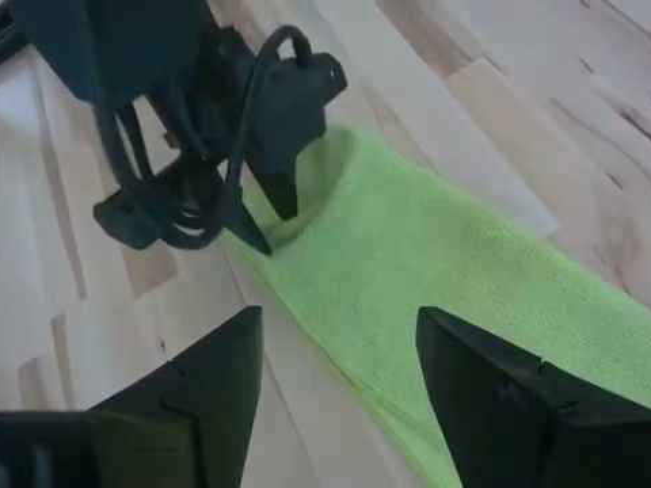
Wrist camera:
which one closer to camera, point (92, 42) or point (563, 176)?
point (92, 42)

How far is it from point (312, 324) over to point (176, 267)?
13.0cm

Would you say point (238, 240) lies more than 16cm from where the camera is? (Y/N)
Y

